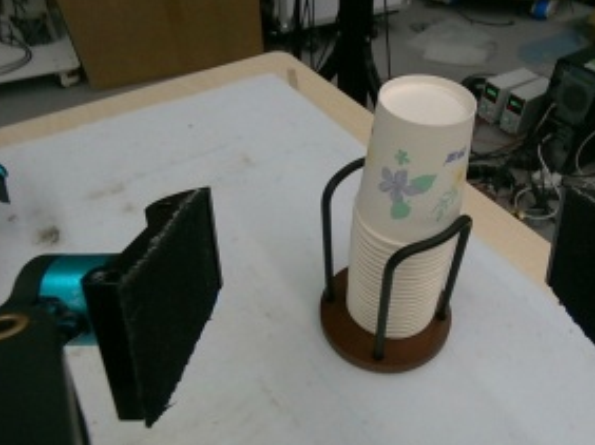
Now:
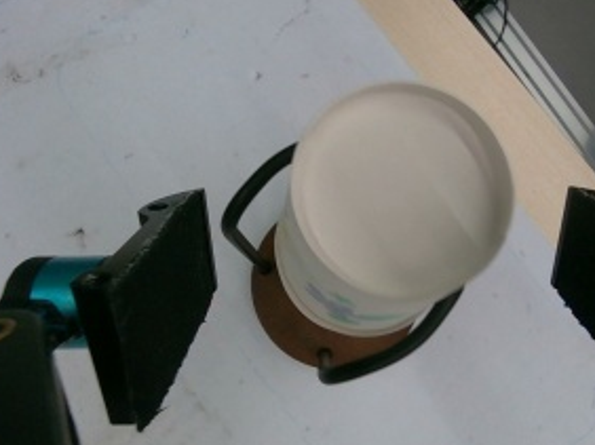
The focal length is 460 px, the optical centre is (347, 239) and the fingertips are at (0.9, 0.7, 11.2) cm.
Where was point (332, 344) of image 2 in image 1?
[384, 349]
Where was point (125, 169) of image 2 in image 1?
[232, 247]
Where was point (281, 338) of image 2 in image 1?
[344, 352]
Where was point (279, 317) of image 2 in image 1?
[343, 335]
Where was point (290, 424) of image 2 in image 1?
[350, 418]
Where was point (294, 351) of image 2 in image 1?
[354, 360]
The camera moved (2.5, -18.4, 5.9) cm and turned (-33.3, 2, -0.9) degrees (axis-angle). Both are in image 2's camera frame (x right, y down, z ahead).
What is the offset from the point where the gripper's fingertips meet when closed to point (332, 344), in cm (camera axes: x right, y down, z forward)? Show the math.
In image 1: (384, 349)
Lens distortion: small
Corrected for the turn = (384, 349) rotated by (33.3, -2, 0.9) degrees = (369, 73)
Shift in y = 73 - 344 = -271 px
Pixels from centre = 73 - 239 = -166 px
Depth = (focal length * move down - pixels from centre * move ahead) / shift = (460 * (-18.4) - (-166) * 5.9) / (-271) = (-8464 - (-979.4)) / (-271) = -7484.6 / (-271) = 27.6 cm
Right of the camera = (x - centre x) * depth / focal length = (332 - 347) * 27.6 / 460 = -0.9 cm
Down from the camera = (y - centre y) * depth / focal length = (344 - 239) * 27.6 / 460 = 6.3 cm
From the fingertips = (right, down, depth) - fingertips = (-0.9, 6.3, 27.6) - (0.9, 0.7, 11.2) = (-1.8, 5.6, 16.4) cm
Between the fingers? no
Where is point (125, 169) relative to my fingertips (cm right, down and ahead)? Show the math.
In image 1: (232, 247)
Lens distortion: small
Corrected for the turn = (232, 247) rotated by (33.3, -2, 0.9) degrees = (193, -56)
Shift in y = -56 - 169 = -225 px
Pixels from centre = -56 - 239 = -295 px
Depth = (focal length * move down - pixels from centre * move ahead) / shift = (460 * (-18.4) - (-295) * 5.9) / (-225) = (-8464 - (-1740.5)) / (-225) = -6723.5 / (-225) = 29.9 cm
Right of the camera = (x - centre x) * depth / focal length = (125 - 347) * 29.9 / 460 = -14.4 cm
Down from the camera = (y - centre y) * depth / focal length = (169 - 239) * 29.9 / 460 = -4.5 cm
From the fingertips = (right, down, depth) - fingertips = (-14.4, -4.5, 29.9) - (0.9, 0.7, 11.2) = (-15.3, -5.2, 18.7) cm
Between the fingers? no
